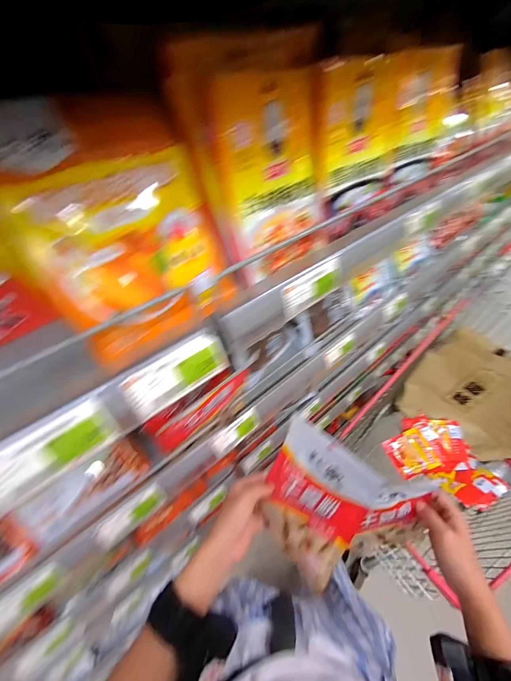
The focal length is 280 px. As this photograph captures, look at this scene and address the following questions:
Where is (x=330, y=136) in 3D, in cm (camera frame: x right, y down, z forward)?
(7.2, -19.6, 27.2)

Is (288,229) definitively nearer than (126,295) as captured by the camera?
No

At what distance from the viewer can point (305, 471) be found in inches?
14.64

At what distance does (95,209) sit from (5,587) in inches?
15.67

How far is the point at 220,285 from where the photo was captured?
0.835 ft

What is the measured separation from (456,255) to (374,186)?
2.048 ft

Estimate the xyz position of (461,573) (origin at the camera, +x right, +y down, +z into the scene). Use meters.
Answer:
(0.243, 0.276, 0.335)

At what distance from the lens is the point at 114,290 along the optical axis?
8.18 inches

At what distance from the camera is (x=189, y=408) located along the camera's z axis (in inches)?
13.21

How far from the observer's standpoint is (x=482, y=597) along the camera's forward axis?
32.2cm

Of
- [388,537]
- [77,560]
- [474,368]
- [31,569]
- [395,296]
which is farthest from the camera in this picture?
[474,368]

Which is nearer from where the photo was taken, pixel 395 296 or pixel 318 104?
pixel 318 104

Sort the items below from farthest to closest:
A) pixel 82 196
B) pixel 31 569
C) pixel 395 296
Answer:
1. pixel 395 296
2. pixel 31 569
3. pixel 82 196

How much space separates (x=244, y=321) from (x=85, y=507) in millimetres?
298

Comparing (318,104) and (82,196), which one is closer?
(82,196)

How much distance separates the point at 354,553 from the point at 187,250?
1261 mm

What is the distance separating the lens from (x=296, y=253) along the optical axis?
0.966 ft

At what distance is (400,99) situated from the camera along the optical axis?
11.97 inches

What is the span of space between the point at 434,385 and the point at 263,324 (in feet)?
3.042

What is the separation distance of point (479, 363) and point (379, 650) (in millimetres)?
782

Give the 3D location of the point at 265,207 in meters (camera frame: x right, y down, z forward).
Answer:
(0.009, -0.123, 0.262)

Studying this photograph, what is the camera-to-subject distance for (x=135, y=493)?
371 millimetres

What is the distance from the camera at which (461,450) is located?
0.895 m
